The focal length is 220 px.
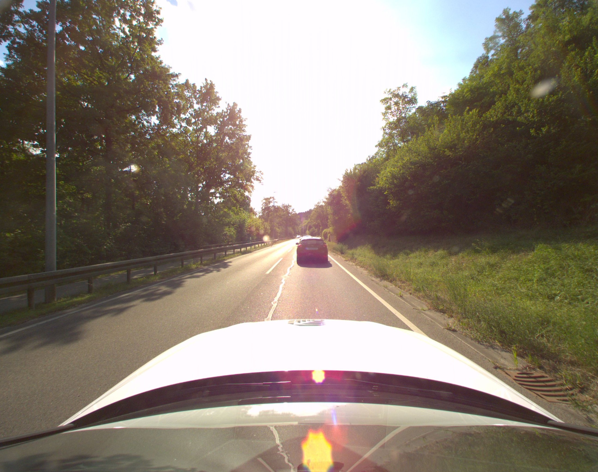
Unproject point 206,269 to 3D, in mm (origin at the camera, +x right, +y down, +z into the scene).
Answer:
(-4512, 1600, 10449)

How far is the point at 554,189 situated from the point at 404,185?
5770 mm

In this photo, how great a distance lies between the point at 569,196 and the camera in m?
8.60

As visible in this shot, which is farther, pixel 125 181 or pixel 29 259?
pixel 125 181

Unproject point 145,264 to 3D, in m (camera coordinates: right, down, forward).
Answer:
(-5.78, 1.08, 8.17)

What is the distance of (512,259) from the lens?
5.78 meters

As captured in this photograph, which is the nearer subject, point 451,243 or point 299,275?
point 299,275

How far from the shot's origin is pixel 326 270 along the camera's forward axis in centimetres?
968

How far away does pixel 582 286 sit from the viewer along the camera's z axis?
3.81m

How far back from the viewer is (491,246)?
706 centimetres

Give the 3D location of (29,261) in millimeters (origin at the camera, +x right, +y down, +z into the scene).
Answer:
(-9248, 889, 7550)

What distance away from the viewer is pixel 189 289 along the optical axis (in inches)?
255

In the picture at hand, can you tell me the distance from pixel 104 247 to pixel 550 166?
1778cm

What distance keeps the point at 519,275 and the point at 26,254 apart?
1439 cm

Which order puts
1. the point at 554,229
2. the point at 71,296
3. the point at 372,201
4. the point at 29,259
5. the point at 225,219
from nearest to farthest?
the point at 71,296 → the point at 554,229 → the point at 29,259 → the point at 372,201 → the point at 225,219

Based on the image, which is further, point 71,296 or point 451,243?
point 451,243

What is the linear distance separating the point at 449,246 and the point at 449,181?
3458mm

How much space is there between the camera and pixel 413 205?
12.4 meters

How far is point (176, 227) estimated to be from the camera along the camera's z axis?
1659 centimetres

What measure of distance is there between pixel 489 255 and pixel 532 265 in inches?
58.2

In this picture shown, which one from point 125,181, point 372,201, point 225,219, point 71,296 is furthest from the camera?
point 225,219

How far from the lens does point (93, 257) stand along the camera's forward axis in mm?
9884

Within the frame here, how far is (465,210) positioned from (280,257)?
1135cm
